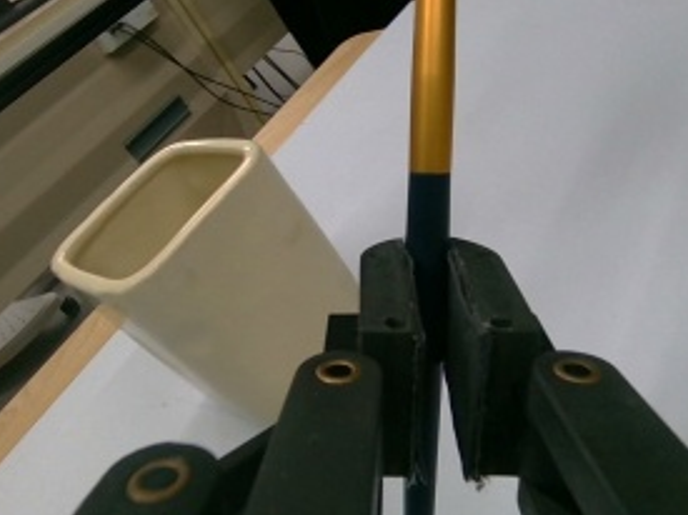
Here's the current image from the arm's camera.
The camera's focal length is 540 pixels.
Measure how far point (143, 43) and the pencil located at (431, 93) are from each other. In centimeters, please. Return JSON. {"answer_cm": 149.9}
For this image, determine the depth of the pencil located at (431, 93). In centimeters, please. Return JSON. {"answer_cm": 8.8}
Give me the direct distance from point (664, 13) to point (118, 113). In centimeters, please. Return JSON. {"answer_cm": 132.8}
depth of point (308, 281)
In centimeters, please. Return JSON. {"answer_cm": 23.1}
